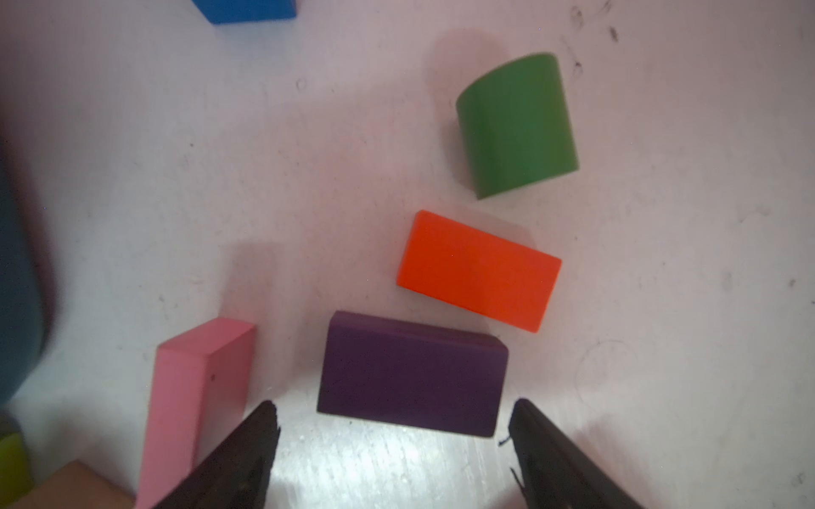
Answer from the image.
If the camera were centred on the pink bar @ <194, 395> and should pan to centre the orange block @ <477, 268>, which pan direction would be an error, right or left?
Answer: Left
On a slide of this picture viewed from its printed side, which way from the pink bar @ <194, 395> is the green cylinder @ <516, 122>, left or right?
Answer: Right
